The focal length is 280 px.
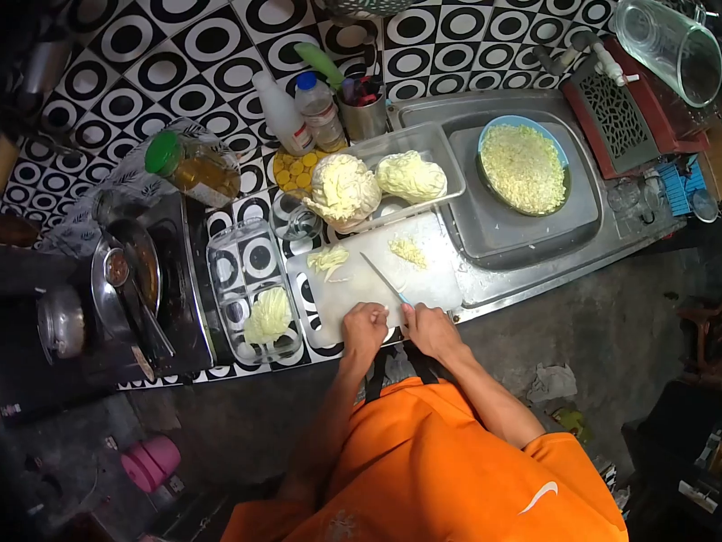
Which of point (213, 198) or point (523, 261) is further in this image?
point (523, 261)

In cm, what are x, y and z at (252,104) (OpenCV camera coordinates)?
(-21.8, -32.1, 44.2)

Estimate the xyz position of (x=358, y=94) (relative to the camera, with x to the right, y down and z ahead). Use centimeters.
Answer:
(-1.0, -31.7, 42.7)

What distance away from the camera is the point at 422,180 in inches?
16.31

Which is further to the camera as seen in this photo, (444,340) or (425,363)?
(425,363)

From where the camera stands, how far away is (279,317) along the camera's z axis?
0.56 metres

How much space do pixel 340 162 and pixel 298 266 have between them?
30.1 cm

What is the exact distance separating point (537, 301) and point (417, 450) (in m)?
1.25

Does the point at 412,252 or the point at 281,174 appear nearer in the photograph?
the point at 412,252

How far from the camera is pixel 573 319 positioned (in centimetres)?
122.8

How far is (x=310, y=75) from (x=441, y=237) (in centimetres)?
38.7

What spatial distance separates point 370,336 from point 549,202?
0.40m

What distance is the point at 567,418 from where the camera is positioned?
1.08 meters

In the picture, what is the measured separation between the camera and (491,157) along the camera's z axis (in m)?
0.42

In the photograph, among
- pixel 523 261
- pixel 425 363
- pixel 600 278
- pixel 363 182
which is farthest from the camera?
pixel 600 278

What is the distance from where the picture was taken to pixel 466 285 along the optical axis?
534mm

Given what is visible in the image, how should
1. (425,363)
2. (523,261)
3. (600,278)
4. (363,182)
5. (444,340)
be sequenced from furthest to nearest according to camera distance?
(600,278) > (523,261) > (425,363) > (444,340) > (363,182)

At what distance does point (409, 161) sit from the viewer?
416 millimetres

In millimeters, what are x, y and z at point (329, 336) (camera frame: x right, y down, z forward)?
(-65, 136, 564)

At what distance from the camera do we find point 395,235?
0.54m

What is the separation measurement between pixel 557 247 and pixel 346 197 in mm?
568

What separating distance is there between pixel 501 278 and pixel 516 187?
20.5 centimetres

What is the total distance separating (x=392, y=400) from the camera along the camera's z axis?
428mm
